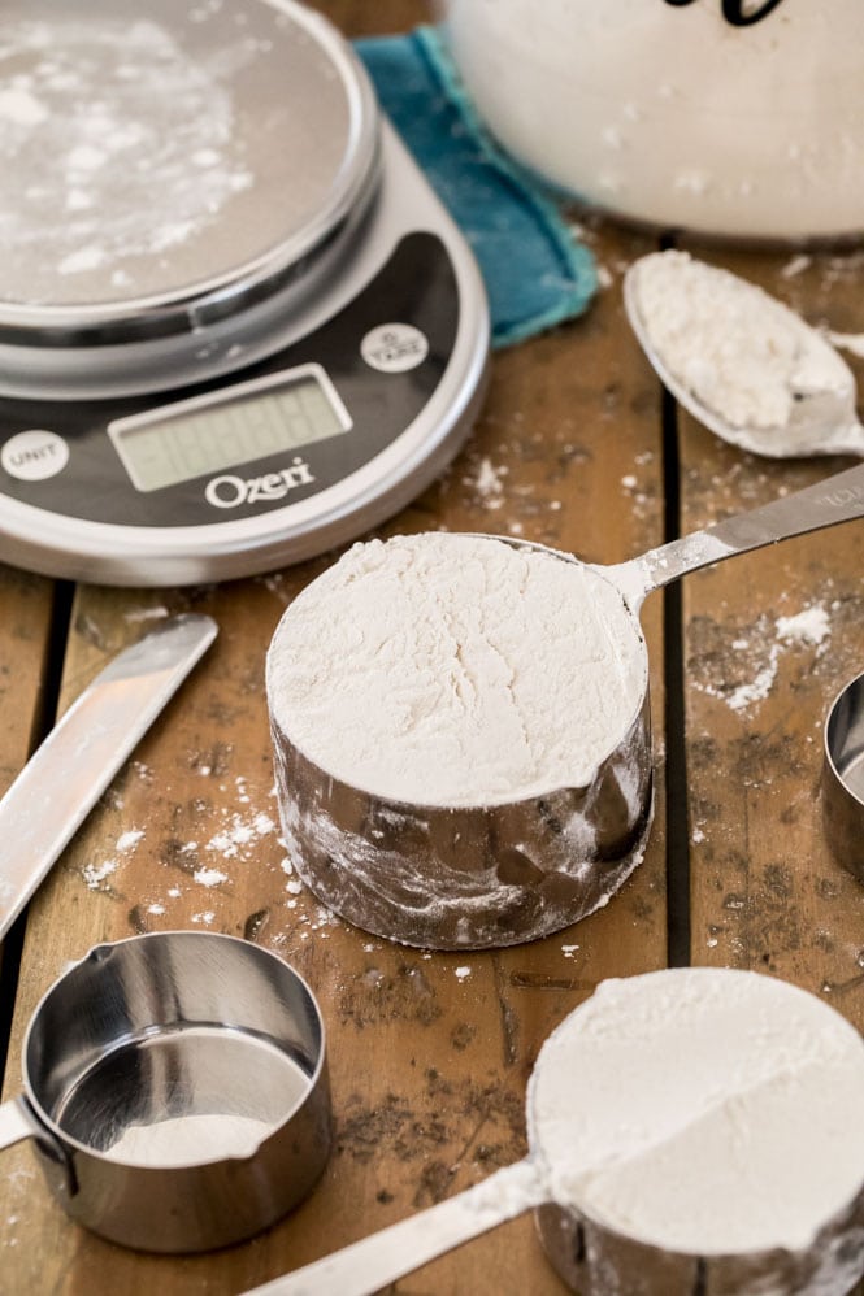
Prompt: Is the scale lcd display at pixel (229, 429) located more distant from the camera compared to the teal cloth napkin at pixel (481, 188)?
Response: no

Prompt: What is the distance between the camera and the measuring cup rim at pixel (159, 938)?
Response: 49.4cm

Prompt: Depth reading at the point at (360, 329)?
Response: 61.3cm

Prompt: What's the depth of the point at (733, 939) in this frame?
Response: 51.5cm

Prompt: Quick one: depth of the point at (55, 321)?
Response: 58.1cm

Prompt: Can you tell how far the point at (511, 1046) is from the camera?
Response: 50.2cm

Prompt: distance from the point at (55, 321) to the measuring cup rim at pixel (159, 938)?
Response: 16.6cm

